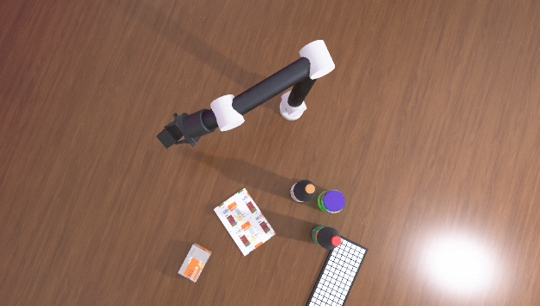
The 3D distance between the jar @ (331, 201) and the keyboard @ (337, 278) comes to 31 centimeters.
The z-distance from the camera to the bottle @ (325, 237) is 130 centimeters.
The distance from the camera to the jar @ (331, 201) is 143 centimeters.
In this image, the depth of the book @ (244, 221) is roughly 151 centimeters.
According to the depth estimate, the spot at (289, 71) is 107 centimeters from the camera.
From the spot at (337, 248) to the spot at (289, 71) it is 77 centimeters.
